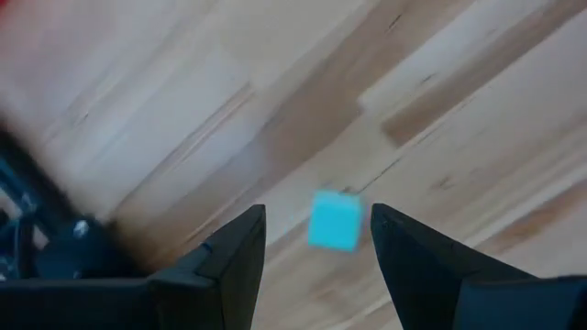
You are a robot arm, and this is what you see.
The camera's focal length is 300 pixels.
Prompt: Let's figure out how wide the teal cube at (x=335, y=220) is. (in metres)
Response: 0.032 metres

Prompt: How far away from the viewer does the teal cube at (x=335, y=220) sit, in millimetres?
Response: 183 millimetres

